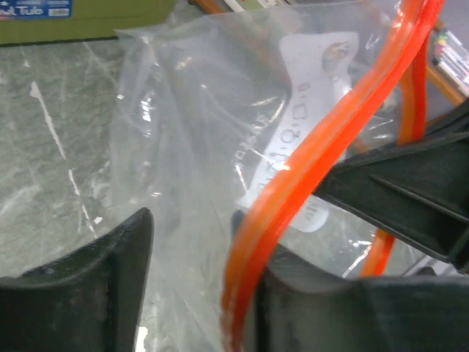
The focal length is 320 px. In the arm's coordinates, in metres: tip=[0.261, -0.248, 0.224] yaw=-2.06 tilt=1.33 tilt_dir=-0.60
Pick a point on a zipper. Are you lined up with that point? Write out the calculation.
Zipper: pixel (304, 169)
Spot straight below the gripper: (113, 269)
Error right in the picture: about 0.013 m
Error up in the picture: about 0.000 m
Picture right, in the arm's axes = (cos(yaw), sin(yaw)) = (cos(-2.06), sin(-2.06)) = (-0.470, -0.883)
Picture up, in the arm's axes = (-sin(yaw), cos(yaw)) = (0.883, -0.470)
Move = error right * picture right + error up * picture up = 0.013 * (-0.470, -0.883) + 0.000 * (0.883, -0.470) = (-0.006, -0.011) m
Target = tip + move = (0.261, -0.248) + (-0.006, -0.011) = (0.255, -0.259) m
Length of the move = sqrt((-0.006)^2 + (-0.011)^2) = 0.013 m
Lined up (within 0.02 m)? 0.013 < 0.02, so yes
